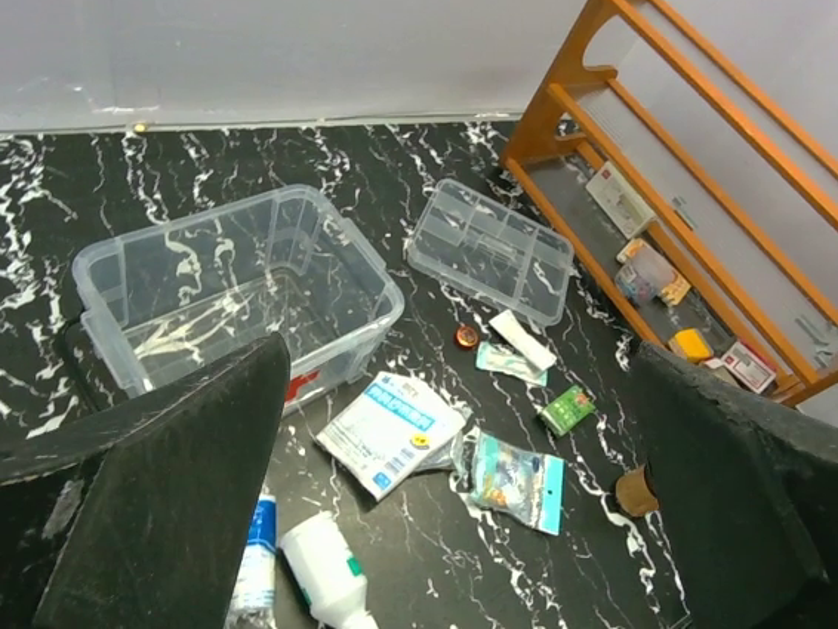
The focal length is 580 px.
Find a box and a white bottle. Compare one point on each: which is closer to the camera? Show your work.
Box: pixel (179, 292), depth ≈ 54.4 cm
White bottle: pixel (327, 570), depth ≈ 43.4 cm
Compare the depths: 43.4 < 54.4
Closer: white bottle
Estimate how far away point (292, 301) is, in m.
0.606
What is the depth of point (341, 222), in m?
0.536
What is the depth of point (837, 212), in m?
0.541
